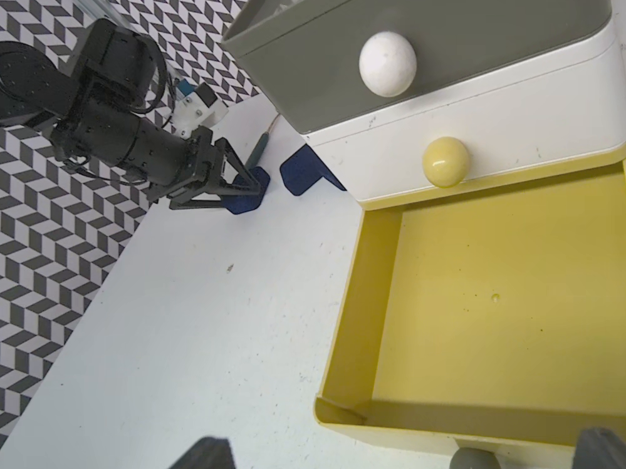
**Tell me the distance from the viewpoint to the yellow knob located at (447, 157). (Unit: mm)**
245

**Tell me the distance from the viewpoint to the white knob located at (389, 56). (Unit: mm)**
198

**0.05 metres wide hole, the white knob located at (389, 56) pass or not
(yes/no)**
Yes

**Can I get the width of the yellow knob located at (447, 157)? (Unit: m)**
0.028

